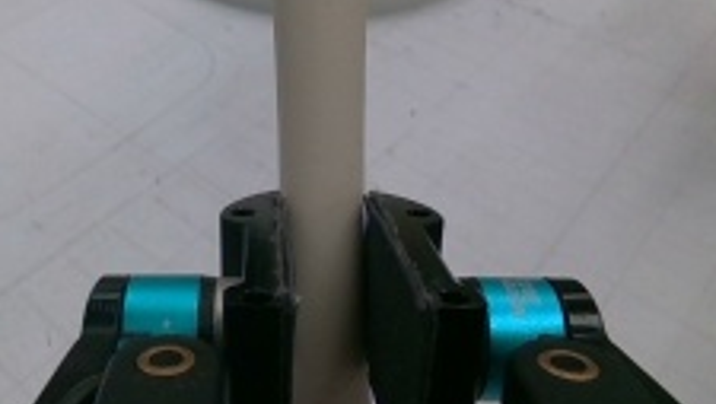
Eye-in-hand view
Query: In this image, which is closer: the spot at pixel (141, 100) or the spatula at (322, 157)? Answer in JSON.
Result: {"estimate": "spatula at (322, 157)"}
Query: What's the depth of the spot at pixel (704, 399) in this frame in millimetres? Answer in JSON.
Result: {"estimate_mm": 223}
Query: Tell me: the spot at pixel (214, 246) or the spot at pixel (217, 74), which is nearer the camera? Answer in JSON.
Result: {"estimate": "spot at pixel (214, 246)"}
Query: what is distance between the spatula at (322, 157) and the spot at pixel (141, 100)
In millimetres, please. Answer in JSON.
Result: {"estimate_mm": 214}
Query: The spot at pixel (84, 370) or the spot at pixel (536, 30): which one is nearer the camera? Answer in JSON.
Result: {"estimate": "spot at pixel (84, 370)"}
Query: how far away is the spot at pixel (84, 370) from the spot at pixel (609, 217)
In millimetres, please. Answer in JSON.
Result: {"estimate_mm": 232}
